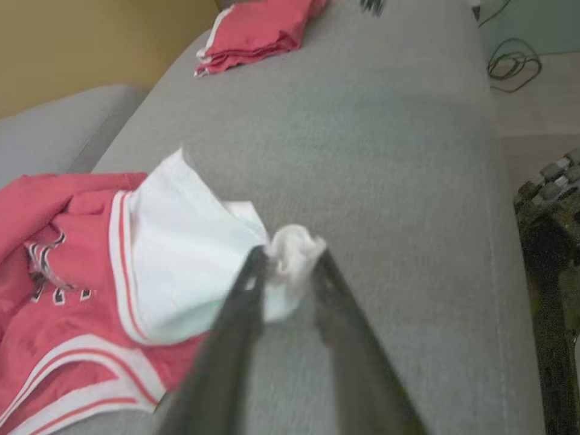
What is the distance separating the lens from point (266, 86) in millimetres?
347

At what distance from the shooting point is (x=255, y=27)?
393 millimetres

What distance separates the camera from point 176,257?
0.141 m

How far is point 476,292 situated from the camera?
0.561ft

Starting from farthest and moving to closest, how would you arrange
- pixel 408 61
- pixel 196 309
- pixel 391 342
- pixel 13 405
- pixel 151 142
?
pixel 151 142
pixel 408 61
pixel 13 405
pixel 391 342
pixel 196 309

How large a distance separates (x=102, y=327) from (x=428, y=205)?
247 millimetres

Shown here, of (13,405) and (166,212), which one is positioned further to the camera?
(13,405)

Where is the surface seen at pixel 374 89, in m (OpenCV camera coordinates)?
(0.081, -0.122, 0.286)

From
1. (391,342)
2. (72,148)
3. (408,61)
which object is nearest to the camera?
(391,342)

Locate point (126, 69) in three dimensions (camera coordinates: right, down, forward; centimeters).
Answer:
(-41.4, -37.5, 74.9)

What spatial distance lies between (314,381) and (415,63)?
294mm

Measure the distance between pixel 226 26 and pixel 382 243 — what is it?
0.392 metres

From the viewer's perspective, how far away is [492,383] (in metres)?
0.146

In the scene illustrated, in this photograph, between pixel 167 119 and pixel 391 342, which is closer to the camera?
pixel 391 342

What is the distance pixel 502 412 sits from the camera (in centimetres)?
13.7

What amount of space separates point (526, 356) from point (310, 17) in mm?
427

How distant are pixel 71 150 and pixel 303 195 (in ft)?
1.840

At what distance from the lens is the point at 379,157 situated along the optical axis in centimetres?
24.2

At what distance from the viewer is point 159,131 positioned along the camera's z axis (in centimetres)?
39.0

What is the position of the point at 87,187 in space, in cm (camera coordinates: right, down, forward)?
(-16.1, -2.4, 23.2)

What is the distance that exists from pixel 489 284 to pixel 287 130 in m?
0.209

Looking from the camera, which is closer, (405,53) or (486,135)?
(486,135)

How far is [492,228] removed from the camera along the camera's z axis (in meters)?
0.189
